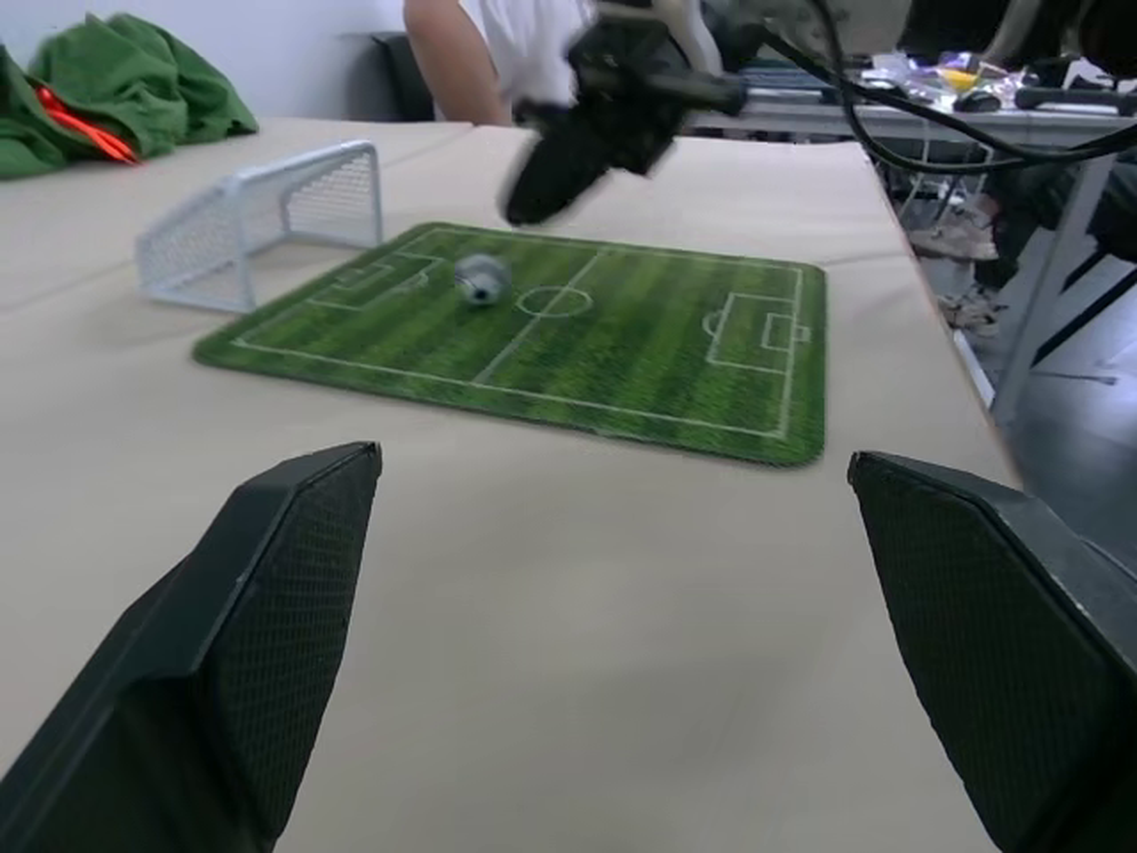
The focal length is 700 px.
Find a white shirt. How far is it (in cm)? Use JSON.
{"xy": [526, 34], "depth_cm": 100.1}
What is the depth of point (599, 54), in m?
0.270
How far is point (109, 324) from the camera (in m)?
0.292
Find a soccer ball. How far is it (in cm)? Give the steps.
Pixel: (480, 274)
Edge pixels: (455, 280), (508, 280)
Size in the image = 508 - 455 = 53 px
Actual size ≈ 2.4 cm
Depth = focal length × actual size / size in the image = 700 × 2.4 / 53 = 31.7 cm
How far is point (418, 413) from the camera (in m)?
0.231
